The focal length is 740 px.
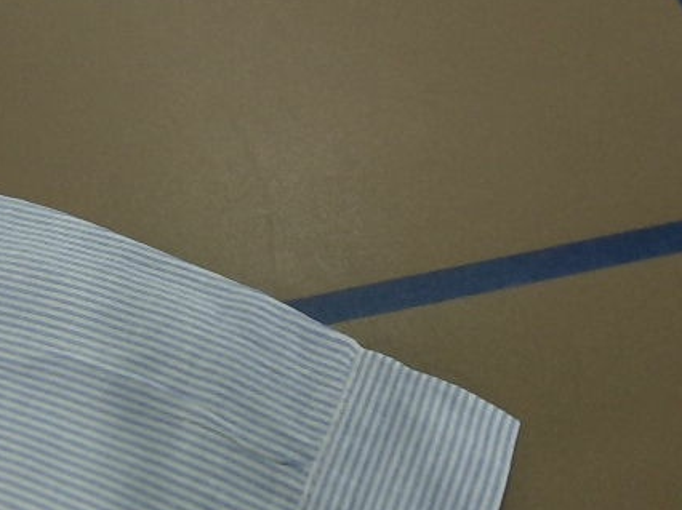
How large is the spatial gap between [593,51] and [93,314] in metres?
0.183

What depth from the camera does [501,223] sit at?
22.1 cm

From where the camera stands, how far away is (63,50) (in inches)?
10.72

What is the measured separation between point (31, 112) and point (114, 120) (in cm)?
3.2

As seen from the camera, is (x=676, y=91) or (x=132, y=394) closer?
(x=132, y=394)

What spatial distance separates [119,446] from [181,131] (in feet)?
0.358

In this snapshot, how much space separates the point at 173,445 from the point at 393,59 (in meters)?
0.150

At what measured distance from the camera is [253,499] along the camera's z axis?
17.7 centimetres

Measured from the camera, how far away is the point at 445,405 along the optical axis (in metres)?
0.189

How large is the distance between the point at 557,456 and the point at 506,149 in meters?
0.098

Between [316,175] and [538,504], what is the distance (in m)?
0.116

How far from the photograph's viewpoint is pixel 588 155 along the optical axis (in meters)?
0.234

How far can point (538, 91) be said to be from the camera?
0.249 metres

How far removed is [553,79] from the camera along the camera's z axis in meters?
0.252

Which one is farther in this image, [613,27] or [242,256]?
[613,27]

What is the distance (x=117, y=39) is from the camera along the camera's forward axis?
0.274 metres

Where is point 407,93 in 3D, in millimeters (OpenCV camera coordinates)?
(22, -53, 251)

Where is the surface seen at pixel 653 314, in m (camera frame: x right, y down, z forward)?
(0.083, 0.016, 0.203)

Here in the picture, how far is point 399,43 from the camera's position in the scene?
0.264 meters

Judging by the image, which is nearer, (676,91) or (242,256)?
(242,256)

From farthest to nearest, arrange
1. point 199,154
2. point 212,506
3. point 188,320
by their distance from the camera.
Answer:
point 199,154, point 188,320, point 212,506

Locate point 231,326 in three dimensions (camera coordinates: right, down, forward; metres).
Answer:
(-0.031, 0.020, 0.204)

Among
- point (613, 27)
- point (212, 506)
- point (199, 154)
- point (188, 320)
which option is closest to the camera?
point (212, 506)
